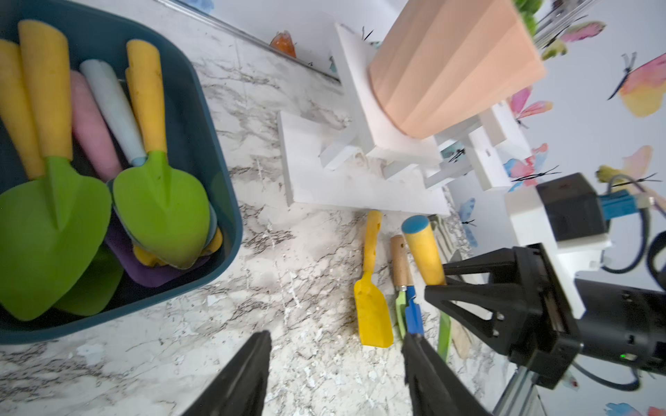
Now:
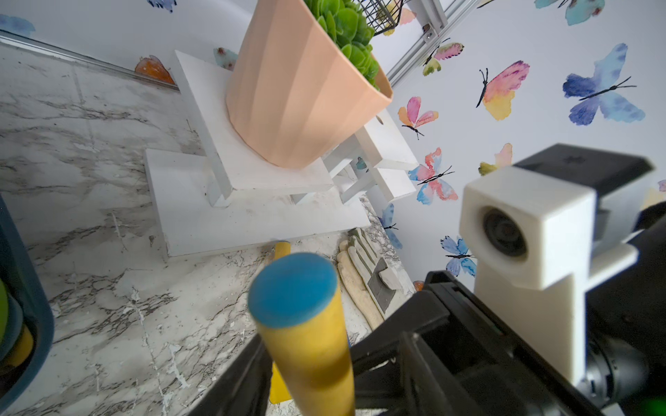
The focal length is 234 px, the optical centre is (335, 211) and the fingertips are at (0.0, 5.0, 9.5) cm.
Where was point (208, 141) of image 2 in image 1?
[357, 103]
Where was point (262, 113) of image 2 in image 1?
[411, 80]
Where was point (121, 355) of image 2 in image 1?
[261, 268]
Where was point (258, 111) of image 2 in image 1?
[407, 77]
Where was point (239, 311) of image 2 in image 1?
[336, 261]
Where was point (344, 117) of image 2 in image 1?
[495, 87]
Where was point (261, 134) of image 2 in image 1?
[403, 99]
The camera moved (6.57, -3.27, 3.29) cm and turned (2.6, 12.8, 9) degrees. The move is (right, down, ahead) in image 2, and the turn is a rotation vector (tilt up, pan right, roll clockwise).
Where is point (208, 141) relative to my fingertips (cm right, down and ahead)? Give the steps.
In image 1: (357, 103)
Lens distortion: small
With the camera's turn undone = (357, 103) rotated by (-2.6, -12.8, -9) degrees = (288, 116)
Disparity in x = 288 - 208 = 80 px
Pixels from centre = 288 - 335 = -47 px
Depth = (focal length · move right - pixels from centre · move ahead) / disparity = (234 · 6.57 - (-47) · 3.29) / 80 = (1537.38 - (-154.63)) / 80 = 1692.01 / 80 = 21.2 cm
Right of the camera ≈ -11.6 cm
Down from the camera ≈ -6.0 cm
From the fingertips = (right, down, depth) - fingertips = (-11.6, -6.0, 21.2) - (0.0, 5.0, 9.5) = (-11.6, -11.0, 11.7) cm
Between the fingers? no
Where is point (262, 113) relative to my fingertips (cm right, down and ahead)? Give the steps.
In image 1: (411, 80)
Lens distortion: small
With the camera's turn undone = (411, 80) rotated by (-2.6, -12.8, -9) degrees = (336, 92)
Disparity in x = 336 - 262 = 74 px
Pixels from centre = 336 - 335 = 1 px
Depth = (focal length · move right - pixels from centre · move ahead) / disparity = (234 · 6.57 - 1 · 3.29) / 74 = (1537.38 - 3.29) / 74 = 1534.09 / 74 = 20.7 cm
Right of the camera ≈ -6.6 cm
Down from the camera ≈ -8.2 cm
From the fingertips = (right, down, depth) - fingertips = (-6.6, -8.2, 20.7) - (0.0, 5.0, 9.5) = (-6.6, -13.2, 11.2) cm
Between the fingers? no
